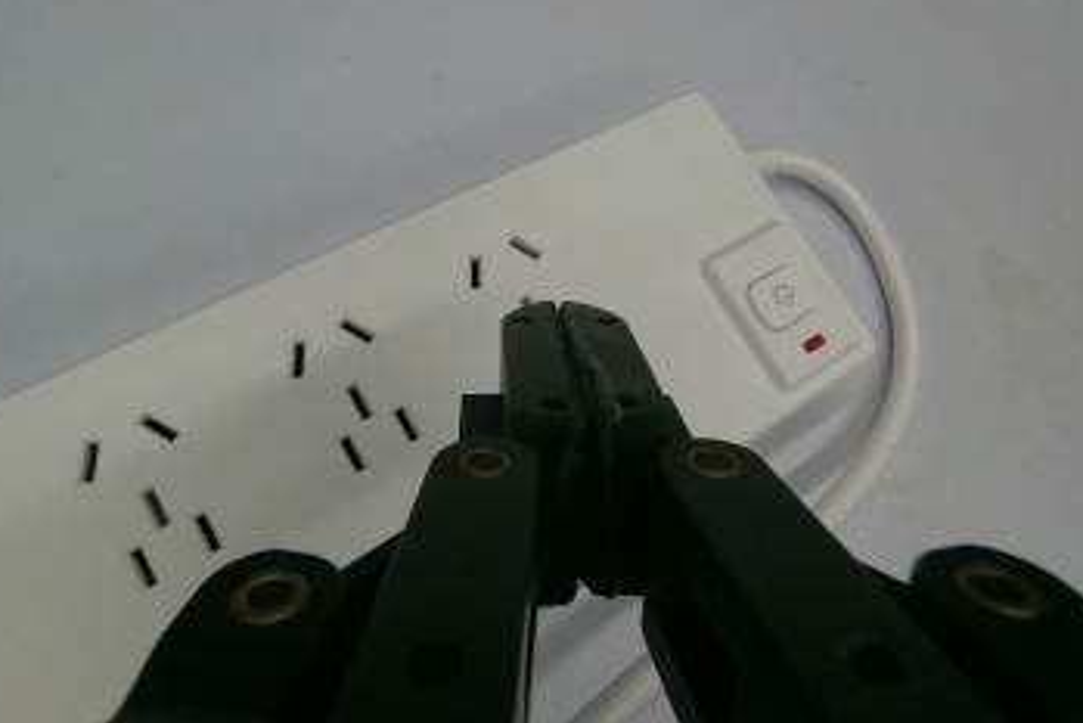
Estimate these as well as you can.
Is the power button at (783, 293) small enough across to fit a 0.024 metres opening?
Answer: Yep.
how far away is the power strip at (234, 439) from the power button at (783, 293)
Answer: Around 0.132 metres.
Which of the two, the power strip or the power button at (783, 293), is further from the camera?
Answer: The power button.
